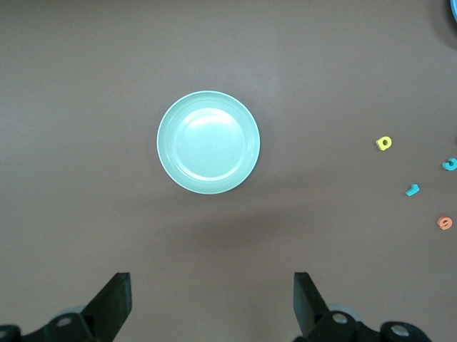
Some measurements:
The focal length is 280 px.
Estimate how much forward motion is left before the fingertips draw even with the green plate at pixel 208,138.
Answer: 39.2 cm ahead.
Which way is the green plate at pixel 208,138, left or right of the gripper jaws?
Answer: Left, no doubt.
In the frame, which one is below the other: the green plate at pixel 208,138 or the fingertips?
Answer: The fingertips appear below the green plate at pixel 208,138 in the frame.
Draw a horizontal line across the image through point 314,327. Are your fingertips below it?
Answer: No.
